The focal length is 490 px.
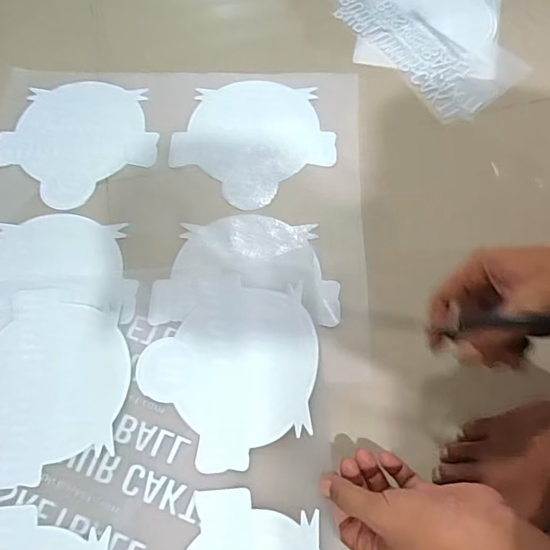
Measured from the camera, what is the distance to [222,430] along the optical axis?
0.483 m

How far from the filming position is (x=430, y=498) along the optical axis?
0.354 m

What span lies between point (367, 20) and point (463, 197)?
0.289 m

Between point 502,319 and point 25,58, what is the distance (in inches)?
48.89

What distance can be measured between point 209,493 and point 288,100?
47.9 cm

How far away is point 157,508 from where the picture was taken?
45.8cm

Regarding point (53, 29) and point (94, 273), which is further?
point (53, 29)

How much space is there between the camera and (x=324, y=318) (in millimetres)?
531

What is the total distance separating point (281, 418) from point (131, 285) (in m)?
0.223

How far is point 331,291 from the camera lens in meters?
0.540

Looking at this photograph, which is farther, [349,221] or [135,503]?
[349,221]

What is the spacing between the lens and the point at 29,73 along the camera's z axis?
2.152 feet

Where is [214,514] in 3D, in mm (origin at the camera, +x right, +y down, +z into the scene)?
(-56, 223, 453)

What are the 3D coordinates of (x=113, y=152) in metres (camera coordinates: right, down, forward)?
(-0.202, -0.152, 0.620)

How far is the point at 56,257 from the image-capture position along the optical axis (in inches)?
22.27

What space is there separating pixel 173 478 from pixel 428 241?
39.2 centimetres

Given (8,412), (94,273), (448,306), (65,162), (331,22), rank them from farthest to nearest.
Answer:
(331,22) > (65,162) > (94,273) > (8,412) > (448,306)

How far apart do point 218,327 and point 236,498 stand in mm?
171

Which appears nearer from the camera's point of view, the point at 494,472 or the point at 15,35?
the point at 494,472

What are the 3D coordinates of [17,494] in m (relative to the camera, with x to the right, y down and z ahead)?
(-0.245, 0.209, 0.465)

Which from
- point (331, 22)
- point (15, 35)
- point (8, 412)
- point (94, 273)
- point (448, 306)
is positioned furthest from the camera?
point (15, 35)

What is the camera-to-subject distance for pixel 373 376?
1.651ft

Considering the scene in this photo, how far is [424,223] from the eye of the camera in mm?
607
